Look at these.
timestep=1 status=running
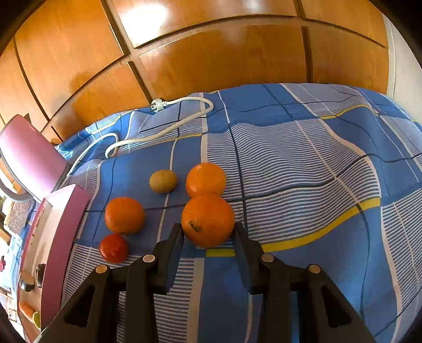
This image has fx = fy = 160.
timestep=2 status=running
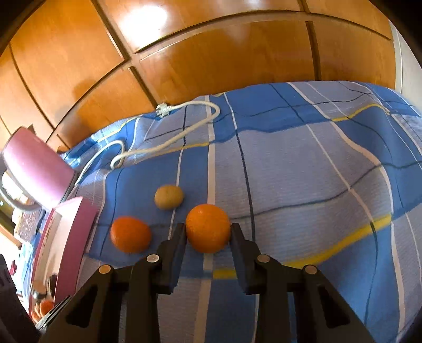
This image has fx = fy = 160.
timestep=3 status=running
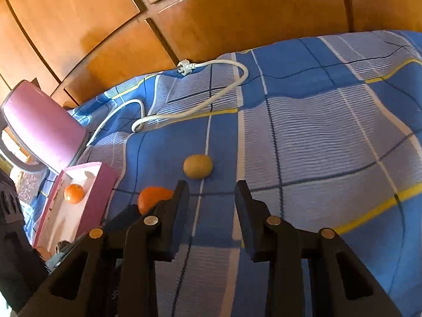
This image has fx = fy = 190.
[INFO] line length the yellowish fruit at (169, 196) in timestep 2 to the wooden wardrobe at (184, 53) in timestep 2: 11.3 in
